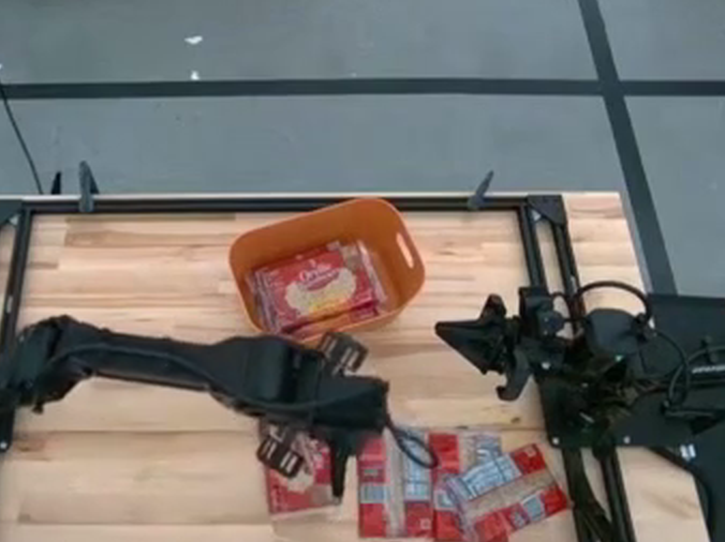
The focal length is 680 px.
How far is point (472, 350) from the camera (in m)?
0.86
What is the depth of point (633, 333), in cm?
78.1
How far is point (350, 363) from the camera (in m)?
0.79
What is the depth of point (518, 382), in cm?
78.6
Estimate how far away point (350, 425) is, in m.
0.68
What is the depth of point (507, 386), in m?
0.79
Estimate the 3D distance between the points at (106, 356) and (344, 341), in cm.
28.2
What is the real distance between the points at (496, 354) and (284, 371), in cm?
31.7
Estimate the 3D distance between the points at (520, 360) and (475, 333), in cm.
8.3
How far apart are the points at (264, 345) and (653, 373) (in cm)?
51.4
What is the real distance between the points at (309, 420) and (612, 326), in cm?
38.0
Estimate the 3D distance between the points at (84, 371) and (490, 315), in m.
0.51
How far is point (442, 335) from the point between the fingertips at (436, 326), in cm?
1.5
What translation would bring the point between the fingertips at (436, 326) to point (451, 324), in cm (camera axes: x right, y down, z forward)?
2.0, -0.3, 0.3
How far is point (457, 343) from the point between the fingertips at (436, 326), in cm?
3.4
